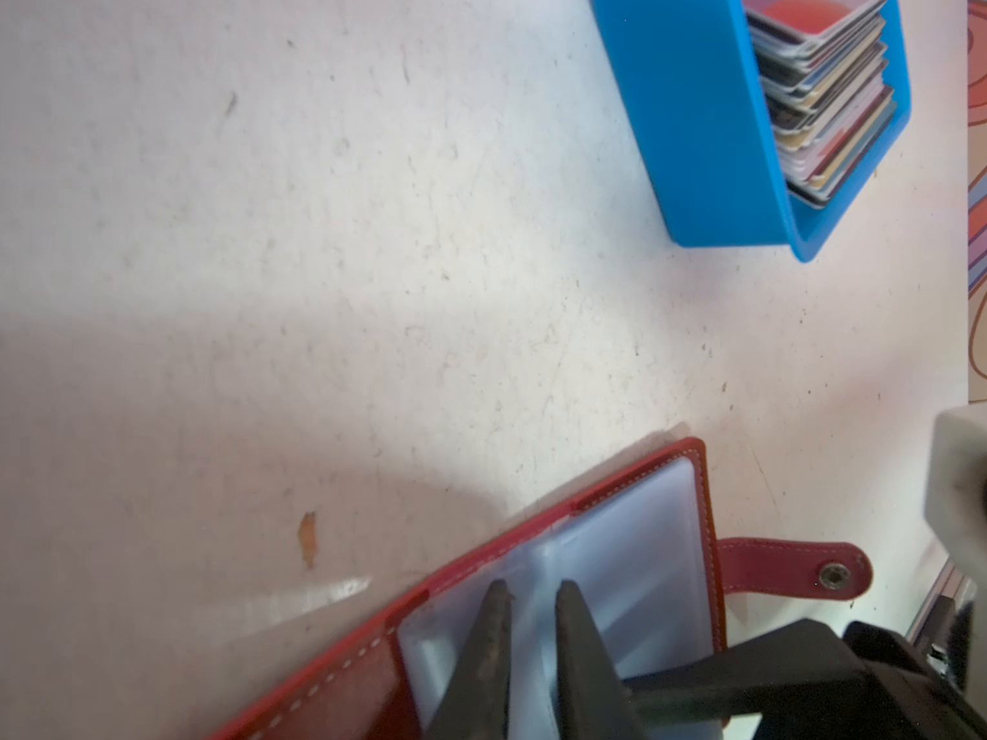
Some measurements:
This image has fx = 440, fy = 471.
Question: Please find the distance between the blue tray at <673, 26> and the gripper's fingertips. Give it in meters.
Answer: Approx. 0.133 meters

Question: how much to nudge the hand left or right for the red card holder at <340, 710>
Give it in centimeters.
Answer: 3.6 centimeters left

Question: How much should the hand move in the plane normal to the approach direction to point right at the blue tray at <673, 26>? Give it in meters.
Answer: 0.036 meters right, 0.108 meters up

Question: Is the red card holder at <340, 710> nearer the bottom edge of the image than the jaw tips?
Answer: Yes

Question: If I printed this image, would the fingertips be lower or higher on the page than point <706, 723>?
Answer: Higher

